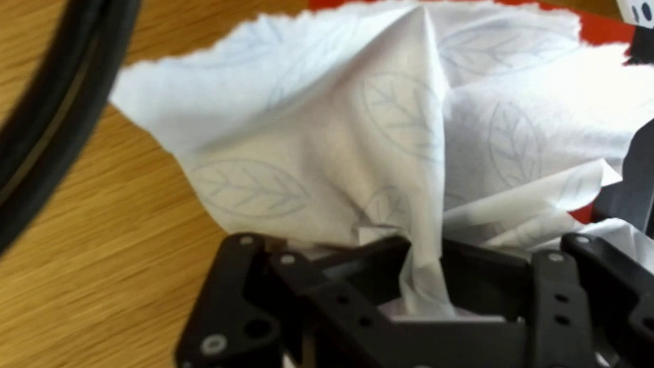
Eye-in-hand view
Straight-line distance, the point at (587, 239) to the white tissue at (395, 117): 72 mm.
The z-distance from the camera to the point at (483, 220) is 143 mm.
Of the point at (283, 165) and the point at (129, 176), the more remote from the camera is the point at (129, 176).
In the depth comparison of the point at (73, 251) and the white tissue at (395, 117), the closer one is the white tissue at (395, 117).
